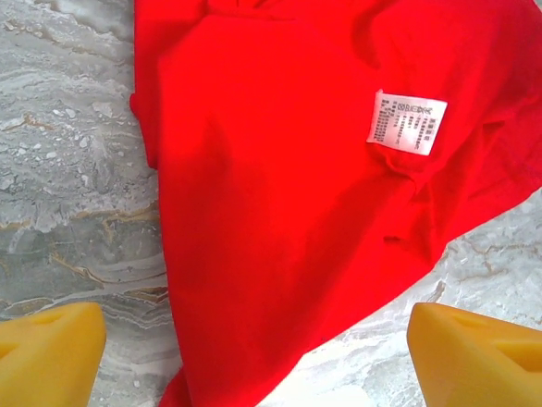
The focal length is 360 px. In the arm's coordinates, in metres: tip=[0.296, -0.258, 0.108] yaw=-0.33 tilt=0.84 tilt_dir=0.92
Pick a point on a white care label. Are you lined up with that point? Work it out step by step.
White care label: at (405, 122)
Going straight down, the gripper lands at: (204, 320)
Offset right in the picture ≈ 0.098 m
Offset up in the picture ≈ 0.098 m
Picture right, in the arm's axes = (cos(yaw), sin(yaw)) = (cos(-0.33), sin(-0.33)) = (0.946, -0.324)
Picture up, in the arm's axes = (-sin(yaw), cos(yaw)) = (0.324, 0.946)
Move = offset right × picture right + offset up × picture up = 0.098 × (0.946, -0.324) + 0.098 × (0.324, 0.946) = (0.124, 0.061) m
New position = tip + move = (0.296, -0.258) + (0.124, 0.061) = (0.420, -0.197) m
Distance to move = √(0.124² + 0.061²) = 0.138 m
Lined up (within 0.02 m)? 0.138 ≥ 0.02, so no
